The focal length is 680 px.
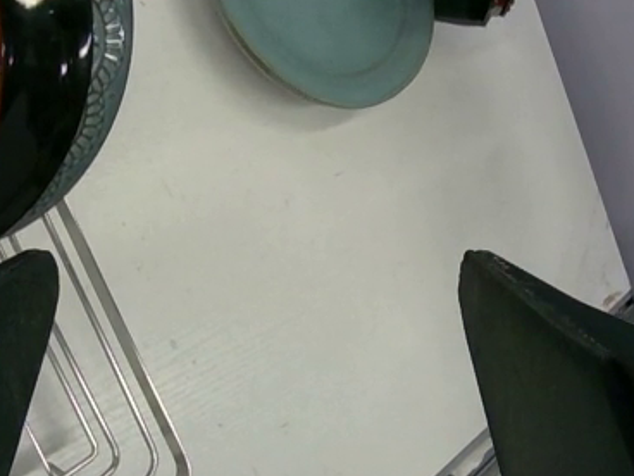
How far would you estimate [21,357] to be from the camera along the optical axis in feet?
0.43

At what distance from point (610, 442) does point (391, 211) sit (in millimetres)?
511

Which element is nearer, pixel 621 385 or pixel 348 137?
pixel 621 385

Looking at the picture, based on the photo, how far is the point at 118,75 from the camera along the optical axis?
265 millimetres

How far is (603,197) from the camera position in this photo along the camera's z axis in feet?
2.92

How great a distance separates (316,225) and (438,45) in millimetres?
248

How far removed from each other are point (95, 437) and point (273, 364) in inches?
5.41

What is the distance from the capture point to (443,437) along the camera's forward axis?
0.60m

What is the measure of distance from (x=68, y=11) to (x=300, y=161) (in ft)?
1.00

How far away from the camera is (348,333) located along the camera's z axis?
54.7 centimetres

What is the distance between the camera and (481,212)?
670 millimetres

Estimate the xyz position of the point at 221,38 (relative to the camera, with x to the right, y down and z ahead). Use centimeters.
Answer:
(-7.3, -15.2, 50.2)

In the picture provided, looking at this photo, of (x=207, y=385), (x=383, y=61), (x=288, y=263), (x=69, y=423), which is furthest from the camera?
(x=383, y=61)

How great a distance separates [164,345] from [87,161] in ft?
0.65

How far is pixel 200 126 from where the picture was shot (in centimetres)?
48.3

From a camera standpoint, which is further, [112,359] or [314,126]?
[314,126]

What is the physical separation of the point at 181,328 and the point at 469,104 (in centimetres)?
38.5

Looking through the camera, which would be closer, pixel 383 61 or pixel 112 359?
pixel 112 359

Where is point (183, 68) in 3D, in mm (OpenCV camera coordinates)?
(-97, -123, 479)

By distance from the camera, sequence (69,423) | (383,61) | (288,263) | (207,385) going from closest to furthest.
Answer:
(69,423) < (207,385) < (288,263) < (383,61)

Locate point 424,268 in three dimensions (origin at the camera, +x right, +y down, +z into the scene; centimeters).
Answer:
(9.5, 2.6, 61.0)

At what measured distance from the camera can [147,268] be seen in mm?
445

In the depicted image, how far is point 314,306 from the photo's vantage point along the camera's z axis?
528 mm
